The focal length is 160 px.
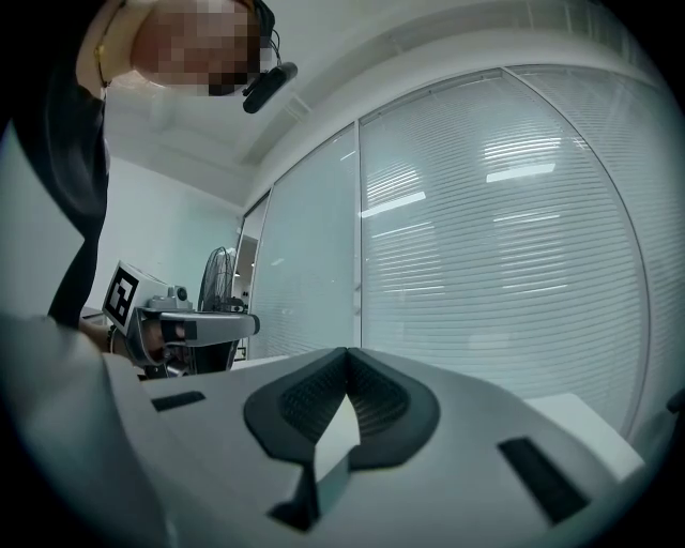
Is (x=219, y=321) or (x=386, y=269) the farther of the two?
(x=386, y=269)

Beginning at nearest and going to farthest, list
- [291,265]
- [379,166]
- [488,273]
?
[488,273]
[379,166]
[291,265]

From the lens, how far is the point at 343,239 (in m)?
0.760

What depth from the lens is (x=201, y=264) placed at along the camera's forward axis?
1.546 m

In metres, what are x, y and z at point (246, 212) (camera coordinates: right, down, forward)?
(-1.348, -0.782, 1.927)

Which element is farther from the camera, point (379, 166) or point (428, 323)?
point (379, 166)

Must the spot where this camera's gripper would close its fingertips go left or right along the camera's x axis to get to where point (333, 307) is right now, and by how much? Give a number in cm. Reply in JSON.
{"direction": "left", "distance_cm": 4.9}

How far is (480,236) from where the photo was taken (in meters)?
0.413

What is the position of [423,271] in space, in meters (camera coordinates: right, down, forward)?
(0.259, 0.005, 0.513)

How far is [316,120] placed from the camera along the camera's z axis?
1.319 m

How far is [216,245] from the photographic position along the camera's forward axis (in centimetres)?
170.2

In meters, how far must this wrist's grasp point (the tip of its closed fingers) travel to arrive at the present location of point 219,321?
0.124

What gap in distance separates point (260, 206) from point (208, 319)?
6.924 ft

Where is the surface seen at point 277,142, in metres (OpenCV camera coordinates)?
(-1.001, -1.865, 1.907)

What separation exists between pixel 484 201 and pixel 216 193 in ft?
8.872

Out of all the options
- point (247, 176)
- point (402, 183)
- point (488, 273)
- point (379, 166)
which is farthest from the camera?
point (247, 176)

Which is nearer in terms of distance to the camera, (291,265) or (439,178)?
(439,178)

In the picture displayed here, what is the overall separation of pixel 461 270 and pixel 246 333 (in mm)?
547

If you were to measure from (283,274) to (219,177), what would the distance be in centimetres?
208.3

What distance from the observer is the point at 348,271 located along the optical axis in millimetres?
702

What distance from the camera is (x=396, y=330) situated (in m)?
0.526

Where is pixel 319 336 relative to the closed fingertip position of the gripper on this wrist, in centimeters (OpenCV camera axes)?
(-11.8, 26.1, 61.7)

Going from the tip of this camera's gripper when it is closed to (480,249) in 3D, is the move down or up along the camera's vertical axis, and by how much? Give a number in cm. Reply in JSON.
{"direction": "up", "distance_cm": 11.4}

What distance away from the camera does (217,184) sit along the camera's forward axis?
5.719 feet

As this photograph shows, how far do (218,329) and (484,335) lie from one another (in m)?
0.580

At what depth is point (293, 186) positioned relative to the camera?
1.193 metres

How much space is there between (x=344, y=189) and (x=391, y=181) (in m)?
0.278
